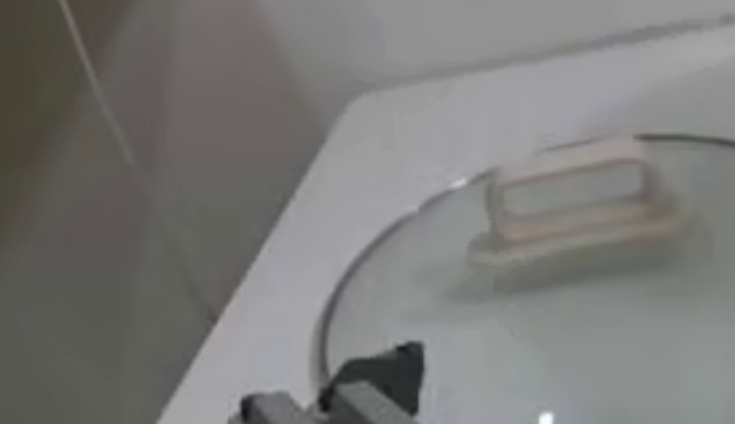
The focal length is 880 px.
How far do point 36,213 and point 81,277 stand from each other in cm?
7.9

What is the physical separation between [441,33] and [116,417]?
1.937 feet

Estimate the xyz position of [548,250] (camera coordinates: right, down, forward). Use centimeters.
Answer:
(8.9, 1.9, 42.7)

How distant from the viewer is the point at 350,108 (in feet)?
2.497

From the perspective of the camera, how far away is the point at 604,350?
393mm

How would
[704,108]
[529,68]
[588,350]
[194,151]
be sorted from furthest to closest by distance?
[194,151]
[529,68]
[704,108]
[588,350]

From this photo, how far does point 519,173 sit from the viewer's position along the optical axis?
1.389 ft

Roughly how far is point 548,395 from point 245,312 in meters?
0.208

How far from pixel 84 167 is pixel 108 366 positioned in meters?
0.239

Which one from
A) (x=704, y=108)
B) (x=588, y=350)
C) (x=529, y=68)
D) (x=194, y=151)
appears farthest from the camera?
(x=194, y=151)

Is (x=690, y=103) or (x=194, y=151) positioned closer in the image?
(x=690, y=103)

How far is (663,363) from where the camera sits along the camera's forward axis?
1.219 feet

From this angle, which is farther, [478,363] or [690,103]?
[690,103]

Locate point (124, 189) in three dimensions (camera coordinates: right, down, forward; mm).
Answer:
(-226, -24, 915)

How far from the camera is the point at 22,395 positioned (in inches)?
42.65

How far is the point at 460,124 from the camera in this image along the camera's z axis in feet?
2.186

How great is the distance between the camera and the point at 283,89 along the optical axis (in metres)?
0.821

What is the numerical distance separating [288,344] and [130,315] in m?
0.545

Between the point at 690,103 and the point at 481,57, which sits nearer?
the point at 690,103

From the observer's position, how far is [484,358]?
1.364 ft

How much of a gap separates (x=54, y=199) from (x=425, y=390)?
24.57 inches

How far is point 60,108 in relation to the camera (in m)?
0.886

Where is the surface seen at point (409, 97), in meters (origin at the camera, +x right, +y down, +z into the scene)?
(0.037, -0.095, 0.741)
